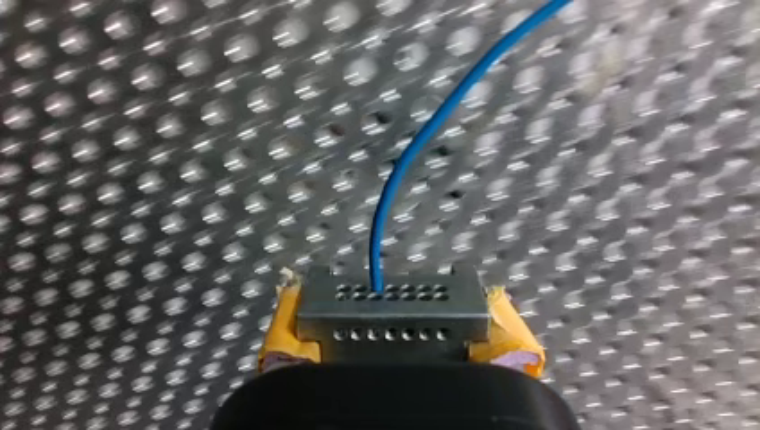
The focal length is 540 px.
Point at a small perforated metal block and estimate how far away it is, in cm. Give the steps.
Pixel: (413, 323)
Edge pixels: (298, 314), (486, 314)
Apparent span = 486 - 298 = 188 px
Real span ≈ 4.0 cm
Depth = focal length · real span / apparent span = 540 · 4.0 / 188 = 11.5 cm
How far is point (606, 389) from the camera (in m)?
0.26
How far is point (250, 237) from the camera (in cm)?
23.7
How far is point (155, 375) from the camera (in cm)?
27.6
